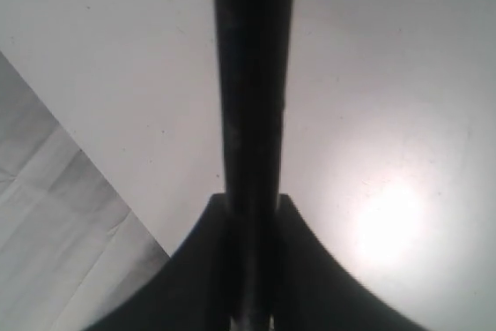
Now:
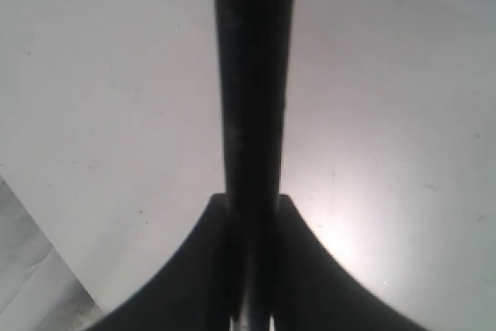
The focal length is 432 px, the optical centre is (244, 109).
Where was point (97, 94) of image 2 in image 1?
[166, 53]
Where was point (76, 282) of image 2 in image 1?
[154, 241]
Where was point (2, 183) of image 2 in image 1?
[79, 150]
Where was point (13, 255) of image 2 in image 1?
[95, 218]
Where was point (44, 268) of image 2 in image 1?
[124, 229]
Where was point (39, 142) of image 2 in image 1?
[110, 109]
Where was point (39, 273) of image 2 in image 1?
[120, 234]
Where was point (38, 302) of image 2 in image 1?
[121, 260]
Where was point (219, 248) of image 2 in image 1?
on the gripper
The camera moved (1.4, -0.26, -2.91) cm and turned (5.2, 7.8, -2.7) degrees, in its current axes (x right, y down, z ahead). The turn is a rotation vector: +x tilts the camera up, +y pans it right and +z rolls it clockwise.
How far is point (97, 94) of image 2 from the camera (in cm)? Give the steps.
Same point in image 1: (166, 53)
Lens distortion: small
With the camera's turn undone = (166, 53) rotated by (-5.2, -7.8, 2.7) degrees = (106, 86)
Shift in x = 106 - 97 = 9 px, too small to triangulate
Depth by eye ≈ 22.4 cm
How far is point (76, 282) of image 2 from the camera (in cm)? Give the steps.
Same point in image 1: (154, 241)
Lens distortion: small
With the camera's turn undone = (154, 241) rotated by (-5.2, -7.8, 2.7) degrees = (79, 285)
Shift in x = 79 - 76 = 3 px, too small to triangulate
Depth by eye ≈ 82.1 cm
